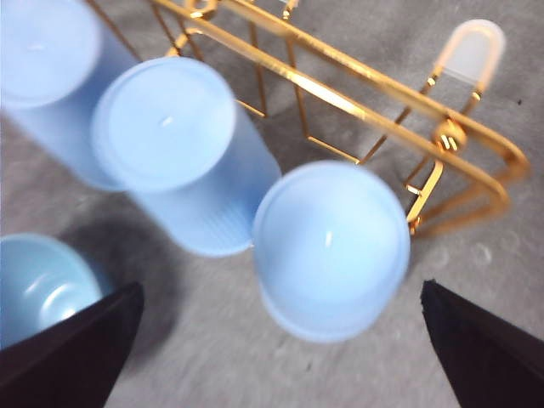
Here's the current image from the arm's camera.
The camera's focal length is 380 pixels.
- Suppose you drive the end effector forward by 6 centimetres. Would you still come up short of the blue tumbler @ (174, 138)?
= no
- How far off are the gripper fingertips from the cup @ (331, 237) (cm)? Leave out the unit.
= 2.9
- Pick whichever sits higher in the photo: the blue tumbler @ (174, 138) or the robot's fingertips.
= the blue tumbler @ (174, 138)
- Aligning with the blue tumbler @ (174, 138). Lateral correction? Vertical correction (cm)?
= left 4.1, then up 4.2
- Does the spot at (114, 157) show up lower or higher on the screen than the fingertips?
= higher
